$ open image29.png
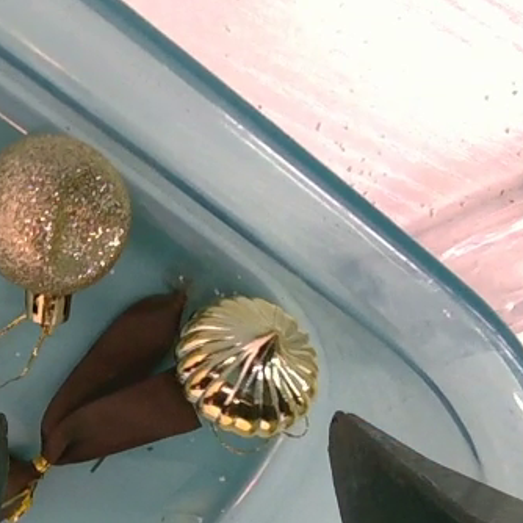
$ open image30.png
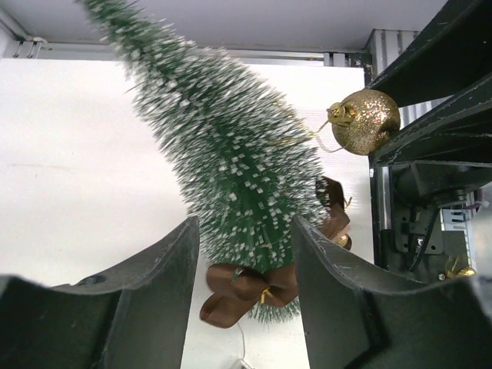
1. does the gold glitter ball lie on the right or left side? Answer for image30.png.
Right
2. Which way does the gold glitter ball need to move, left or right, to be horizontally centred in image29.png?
Right
